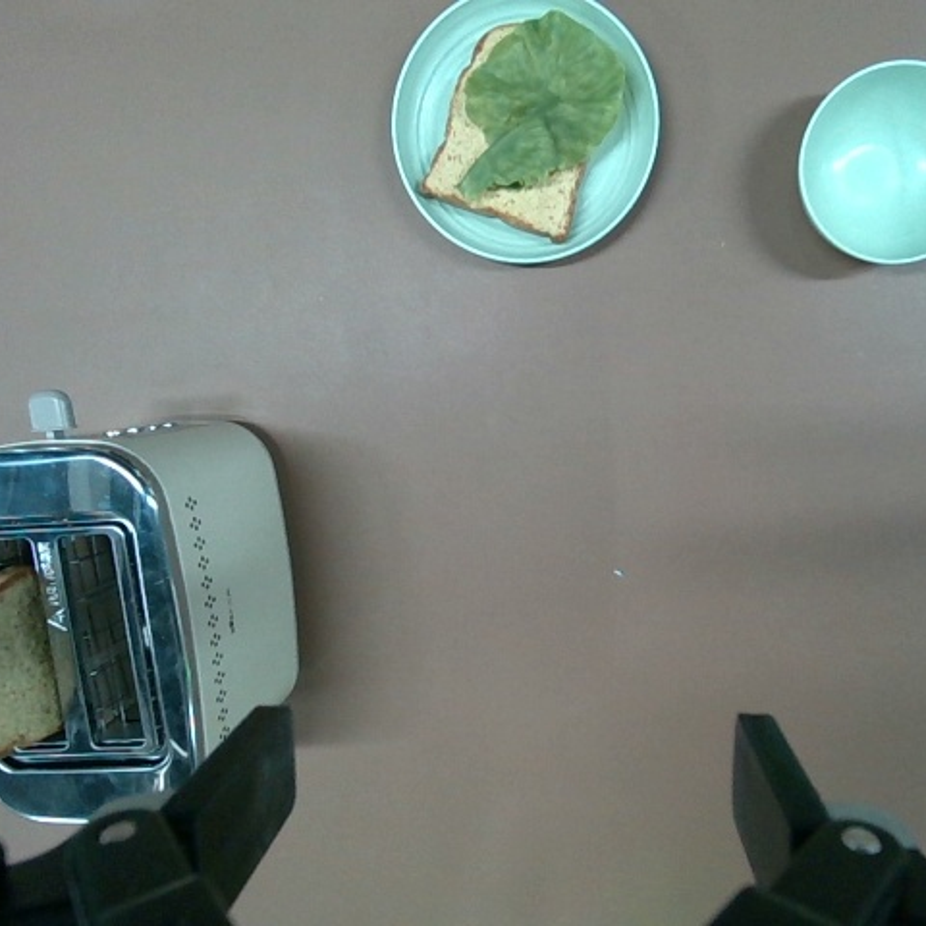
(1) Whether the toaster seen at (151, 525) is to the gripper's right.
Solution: No
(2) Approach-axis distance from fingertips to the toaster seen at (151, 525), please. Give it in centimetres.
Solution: 28.4
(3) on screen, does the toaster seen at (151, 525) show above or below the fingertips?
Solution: Above
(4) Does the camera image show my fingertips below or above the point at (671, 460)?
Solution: Below
